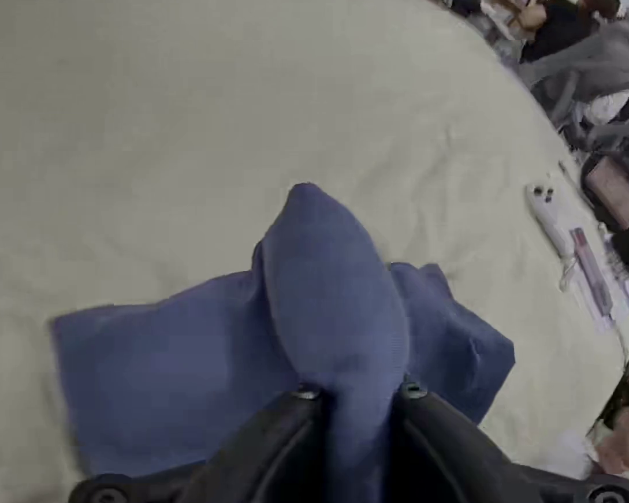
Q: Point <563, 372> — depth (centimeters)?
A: 30.5 centimeters or so.
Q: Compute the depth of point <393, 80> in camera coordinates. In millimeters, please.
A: It's roughly 417 millimeters from the lens.
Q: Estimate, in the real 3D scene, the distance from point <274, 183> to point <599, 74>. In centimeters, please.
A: Around 133.1 centimeters, point to point.
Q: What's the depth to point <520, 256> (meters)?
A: Close to 0.359 meters.
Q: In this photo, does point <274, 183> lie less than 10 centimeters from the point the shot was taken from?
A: No
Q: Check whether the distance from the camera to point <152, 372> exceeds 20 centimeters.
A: No
